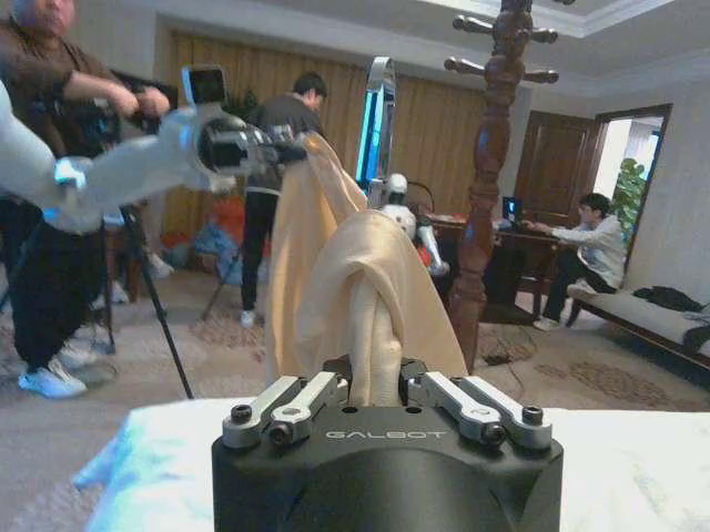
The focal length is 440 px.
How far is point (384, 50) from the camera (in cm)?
420.6
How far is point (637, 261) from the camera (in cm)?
411.0
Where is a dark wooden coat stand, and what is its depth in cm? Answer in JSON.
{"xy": [511, 30], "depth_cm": 91.4}
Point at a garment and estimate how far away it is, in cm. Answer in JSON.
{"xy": [602, 248], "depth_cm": 356.3}
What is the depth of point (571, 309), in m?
3.871
